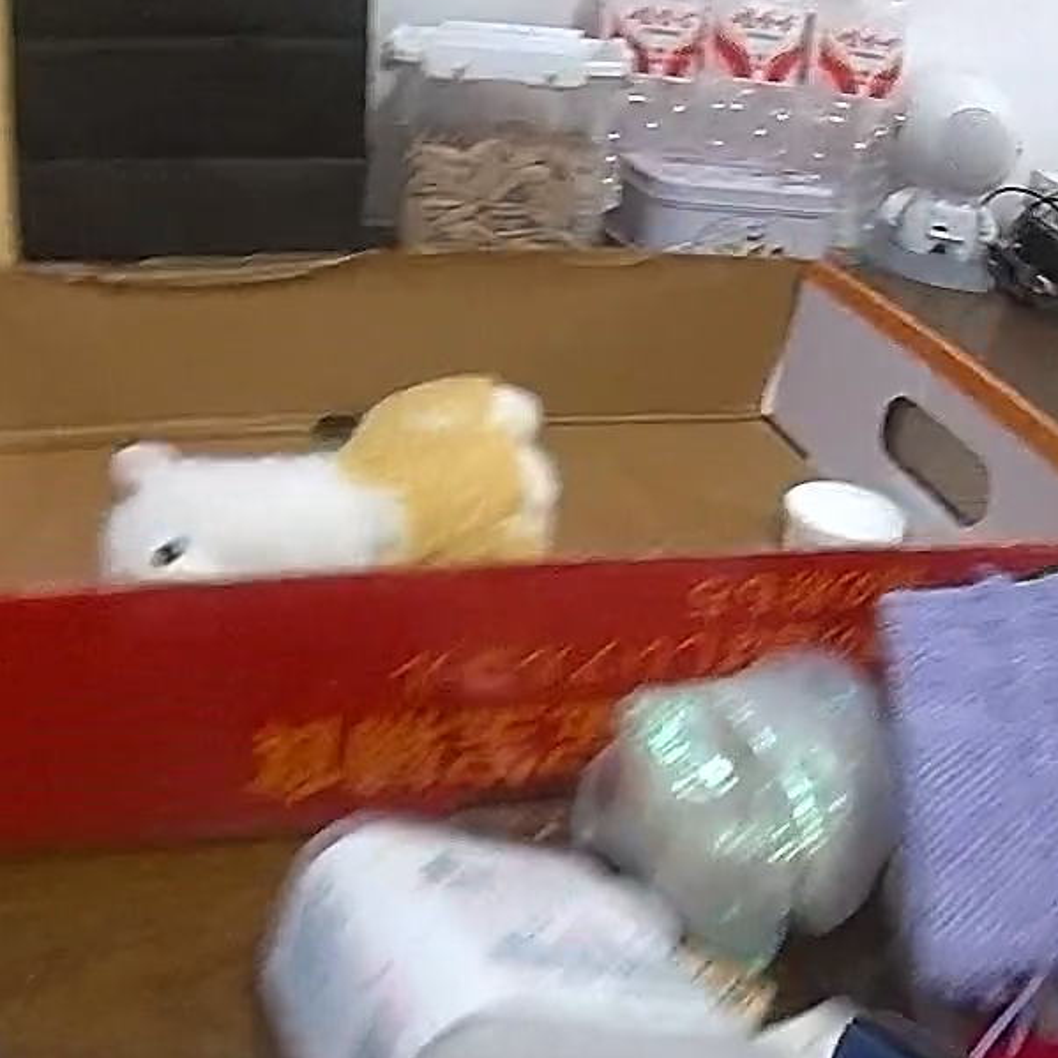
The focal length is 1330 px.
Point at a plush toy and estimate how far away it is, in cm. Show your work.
Position in the image: (445, 472)
Endpoints: (116, 491), (554, 465)
Size in the image = sqrt((554 - 116)^2 + (491 - 465)^2) = 439 px
Actual size ≈ 11.6 cm
Depth = focal length * actual size / size in the image = 1330 * 11.6 / 439 = 35.1 cm
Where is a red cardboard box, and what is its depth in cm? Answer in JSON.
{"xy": [15, 703], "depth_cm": 25.8}
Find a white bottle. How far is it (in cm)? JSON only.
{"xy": [859, 9], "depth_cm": 65.9}
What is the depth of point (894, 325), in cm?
42.5
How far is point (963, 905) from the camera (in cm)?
22.0
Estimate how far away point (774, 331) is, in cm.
49.1
